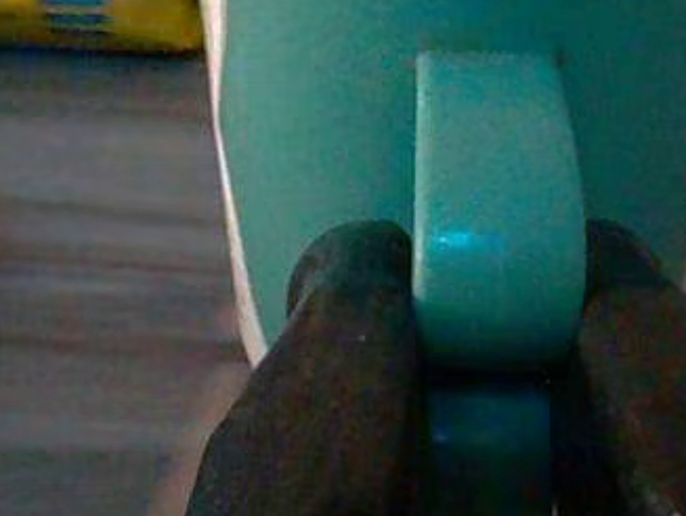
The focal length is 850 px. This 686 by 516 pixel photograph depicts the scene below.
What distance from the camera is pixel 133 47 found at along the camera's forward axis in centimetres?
45.4

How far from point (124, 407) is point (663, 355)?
0.180 m

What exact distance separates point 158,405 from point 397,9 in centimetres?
15.8

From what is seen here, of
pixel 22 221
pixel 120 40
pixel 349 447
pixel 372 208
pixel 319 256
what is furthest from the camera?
pixel 120 40

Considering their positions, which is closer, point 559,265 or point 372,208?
point 559,265

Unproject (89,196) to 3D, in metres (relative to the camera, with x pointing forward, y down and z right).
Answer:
(0.324, -0.024, -0.095)

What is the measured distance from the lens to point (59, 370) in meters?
0.235

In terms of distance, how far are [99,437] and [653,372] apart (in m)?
0.175

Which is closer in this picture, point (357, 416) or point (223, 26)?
point (357, 416)

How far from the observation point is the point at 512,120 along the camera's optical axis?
0.082 metres

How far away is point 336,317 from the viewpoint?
0.240 feet

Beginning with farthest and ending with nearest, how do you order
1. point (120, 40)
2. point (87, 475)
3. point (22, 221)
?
point (120, 40) → point (22, 221) → point (87, 475)

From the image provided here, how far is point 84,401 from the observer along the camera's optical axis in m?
0.225

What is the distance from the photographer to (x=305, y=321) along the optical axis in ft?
0.242

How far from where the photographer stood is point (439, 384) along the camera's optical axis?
81 mm

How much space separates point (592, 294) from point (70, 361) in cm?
19.1

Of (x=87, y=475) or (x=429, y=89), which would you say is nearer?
(x=429, y=89)

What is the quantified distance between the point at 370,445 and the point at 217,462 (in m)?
0.012

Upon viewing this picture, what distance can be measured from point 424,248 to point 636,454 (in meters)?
0.024

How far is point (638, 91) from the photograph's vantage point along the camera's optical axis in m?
0.101

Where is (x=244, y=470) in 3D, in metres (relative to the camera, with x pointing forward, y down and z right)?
(0.062, 0.015, -0.007)

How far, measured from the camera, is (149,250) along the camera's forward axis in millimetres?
293

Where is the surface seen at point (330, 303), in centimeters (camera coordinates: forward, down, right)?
(7.5, 0.4, -0.1)
